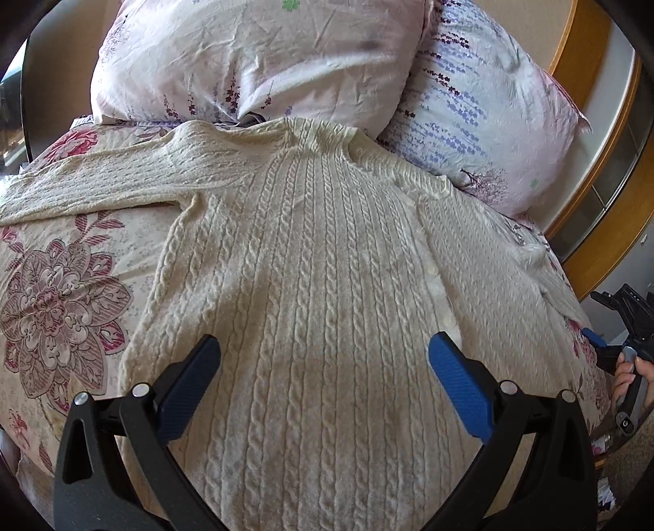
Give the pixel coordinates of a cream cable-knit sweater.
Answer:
[311, 253]

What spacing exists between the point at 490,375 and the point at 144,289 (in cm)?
18.8

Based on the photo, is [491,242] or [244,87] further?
[491,242]

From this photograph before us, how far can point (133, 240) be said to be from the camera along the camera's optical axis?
0.487 ft

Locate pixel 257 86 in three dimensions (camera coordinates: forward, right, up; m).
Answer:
(0.253, -0.088, 0.233)

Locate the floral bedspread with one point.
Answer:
(61, 261)

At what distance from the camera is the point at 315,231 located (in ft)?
0.675

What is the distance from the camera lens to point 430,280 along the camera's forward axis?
0.693ft

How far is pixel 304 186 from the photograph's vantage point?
251 mm

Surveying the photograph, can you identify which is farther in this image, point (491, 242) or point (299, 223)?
point (491, 242)

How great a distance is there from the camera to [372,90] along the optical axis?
0.278m

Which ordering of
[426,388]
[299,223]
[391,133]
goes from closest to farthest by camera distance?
[426,388] → [299,223] → [391,133]

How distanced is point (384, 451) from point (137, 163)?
1.113ft

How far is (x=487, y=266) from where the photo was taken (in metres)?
0.265

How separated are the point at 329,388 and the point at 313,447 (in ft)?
0.117

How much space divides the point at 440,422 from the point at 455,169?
15.71 inches

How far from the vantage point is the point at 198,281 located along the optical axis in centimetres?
14.2

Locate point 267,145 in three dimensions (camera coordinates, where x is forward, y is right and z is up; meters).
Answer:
(0.288, -0.075, 0.156)

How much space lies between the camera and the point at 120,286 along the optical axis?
0.408 ft
